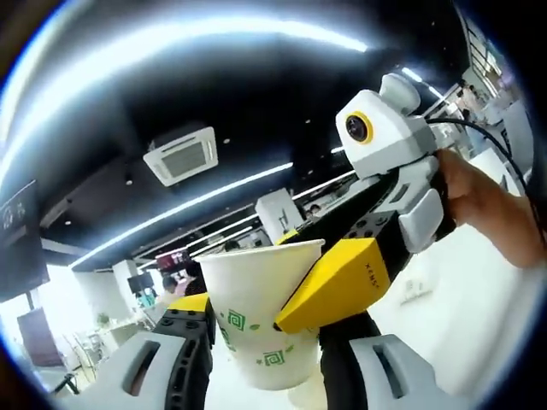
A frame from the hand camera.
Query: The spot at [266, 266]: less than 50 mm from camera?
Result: no
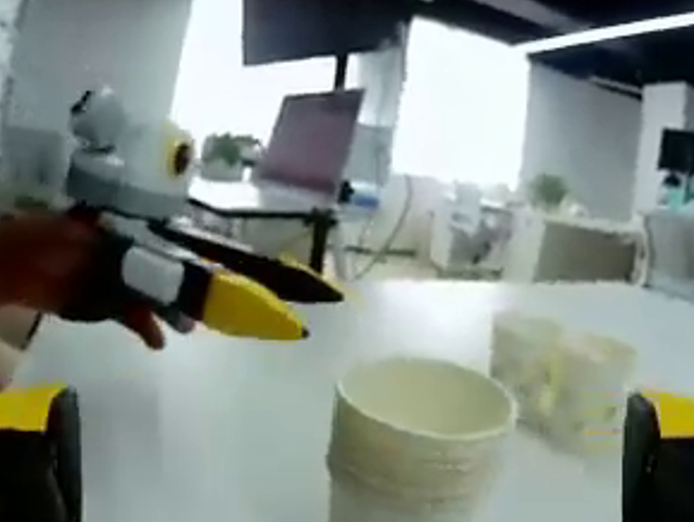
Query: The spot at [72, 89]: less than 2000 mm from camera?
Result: no
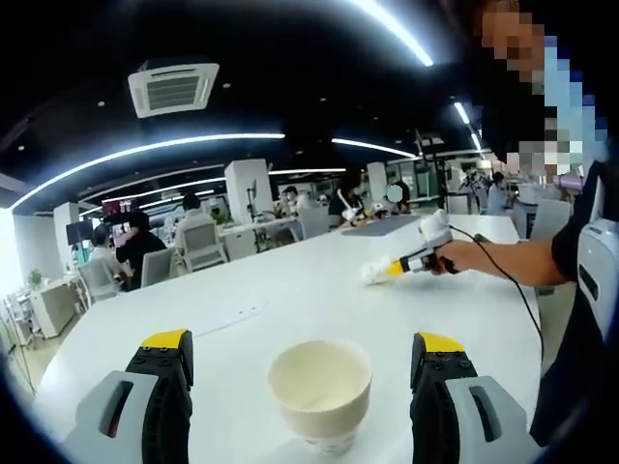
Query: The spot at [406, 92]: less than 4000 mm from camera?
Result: yes
